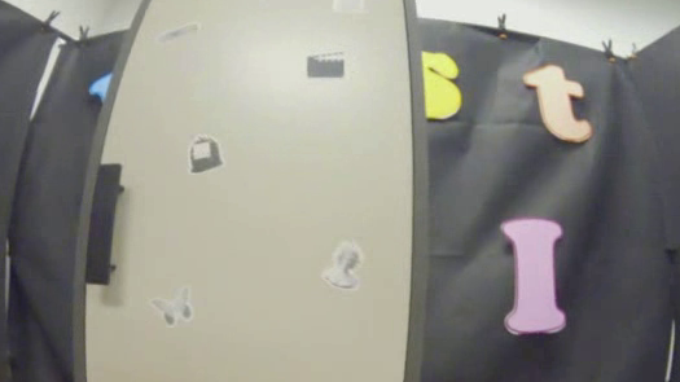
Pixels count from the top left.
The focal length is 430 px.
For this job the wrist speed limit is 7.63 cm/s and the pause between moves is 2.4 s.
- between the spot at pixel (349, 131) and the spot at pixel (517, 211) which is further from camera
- The spot at pixel (517, 211)
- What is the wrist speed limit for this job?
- 7.63 cm/s
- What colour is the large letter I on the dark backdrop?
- The letter I is light purple.
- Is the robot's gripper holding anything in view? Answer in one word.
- No
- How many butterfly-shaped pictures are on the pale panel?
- Just one
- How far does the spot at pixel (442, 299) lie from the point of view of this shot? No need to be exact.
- Approx. 38 inches
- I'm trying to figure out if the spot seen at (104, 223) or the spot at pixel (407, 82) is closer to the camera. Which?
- The spot seen at (104, 223)
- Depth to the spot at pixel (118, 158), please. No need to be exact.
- Approx. 17 inches
